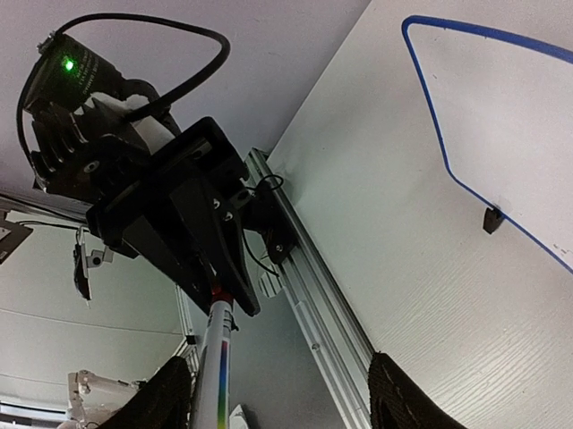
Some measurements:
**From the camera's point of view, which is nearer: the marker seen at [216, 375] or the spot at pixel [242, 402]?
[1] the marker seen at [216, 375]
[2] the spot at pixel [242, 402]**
1

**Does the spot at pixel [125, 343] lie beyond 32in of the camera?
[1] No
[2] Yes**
2

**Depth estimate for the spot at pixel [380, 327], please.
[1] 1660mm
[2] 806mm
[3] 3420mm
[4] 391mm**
4

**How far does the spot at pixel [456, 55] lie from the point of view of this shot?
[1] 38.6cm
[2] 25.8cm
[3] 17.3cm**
3

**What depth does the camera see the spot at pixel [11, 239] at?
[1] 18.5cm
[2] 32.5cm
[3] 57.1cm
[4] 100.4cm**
3

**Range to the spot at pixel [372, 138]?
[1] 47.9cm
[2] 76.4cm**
1

